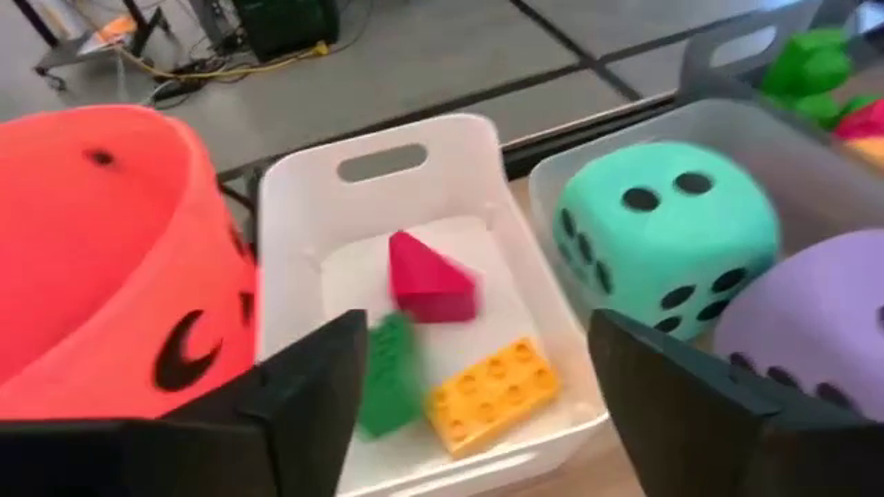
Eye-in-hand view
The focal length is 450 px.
### In pixel coordinates, is x of the purple die at (799,330) minus x of the bright green brick at (391,409) negative or positive?
positive

### If y increases upward from the bottom of the image, is the y of the bright green brick at (391,409) minus the y of the purple die at (799,330) positive or negative?
negative

### If the image were flipped only top to bottom, which side of the purple die at (799,330) would the bright green brick at (391,409) be on, right or left?
left

